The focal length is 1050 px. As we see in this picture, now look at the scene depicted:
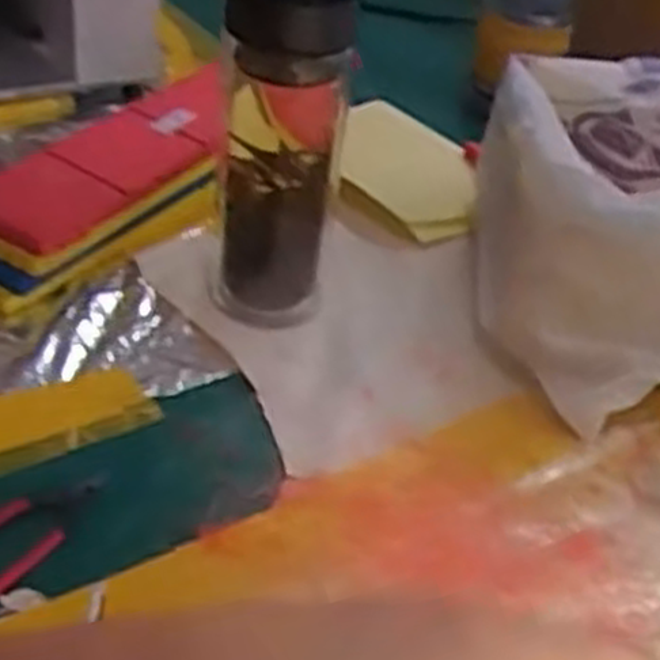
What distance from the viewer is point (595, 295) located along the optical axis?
1.857ft

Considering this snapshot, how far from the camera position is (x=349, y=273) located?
0.710 meters

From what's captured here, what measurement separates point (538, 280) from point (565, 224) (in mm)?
39

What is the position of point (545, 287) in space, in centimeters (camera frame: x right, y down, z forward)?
(11.9, -2.3, 57.8)

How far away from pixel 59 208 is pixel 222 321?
0.122 meters

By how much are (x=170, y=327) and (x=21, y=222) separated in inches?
4.30

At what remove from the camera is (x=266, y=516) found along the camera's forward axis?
1.695 feet

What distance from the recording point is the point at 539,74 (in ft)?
2.276

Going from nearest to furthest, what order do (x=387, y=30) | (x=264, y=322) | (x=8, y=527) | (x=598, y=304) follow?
1. (x=8, y=527)
2. (x=598, y=304)
3. (x=264, y=322)
4. (x=387, y=30)

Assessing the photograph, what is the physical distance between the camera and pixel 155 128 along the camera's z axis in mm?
762

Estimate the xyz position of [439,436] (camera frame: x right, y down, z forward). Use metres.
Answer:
(0.061, 0.060, 0.582)

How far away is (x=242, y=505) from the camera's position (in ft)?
1.729

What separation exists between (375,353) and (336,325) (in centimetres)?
4.0

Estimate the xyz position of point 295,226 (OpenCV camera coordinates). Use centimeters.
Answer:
(-2.0, -6.3, 64.7)

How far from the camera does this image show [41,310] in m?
0.657

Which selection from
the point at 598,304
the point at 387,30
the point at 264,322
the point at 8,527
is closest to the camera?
the point at 8,527

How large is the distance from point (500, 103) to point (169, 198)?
23.1cm

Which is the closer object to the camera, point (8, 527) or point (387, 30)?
point (8, 527)

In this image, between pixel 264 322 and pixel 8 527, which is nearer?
pixel 8 527

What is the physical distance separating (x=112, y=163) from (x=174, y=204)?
49 millimetres

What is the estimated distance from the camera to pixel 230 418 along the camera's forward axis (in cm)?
58.7

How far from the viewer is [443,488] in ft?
1.789

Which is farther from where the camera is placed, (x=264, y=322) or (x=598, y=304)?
(x=264, y=322)
